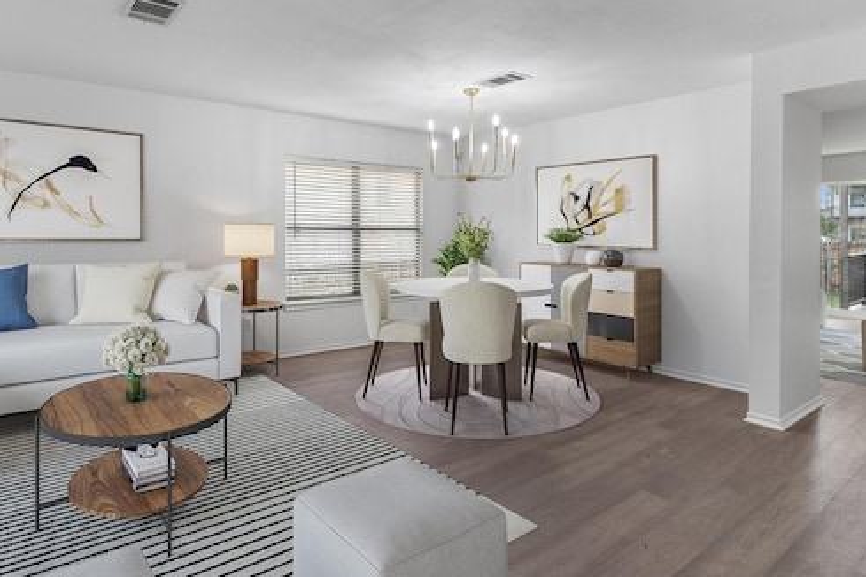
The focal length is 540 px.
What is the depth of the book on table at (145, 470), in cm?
232.0
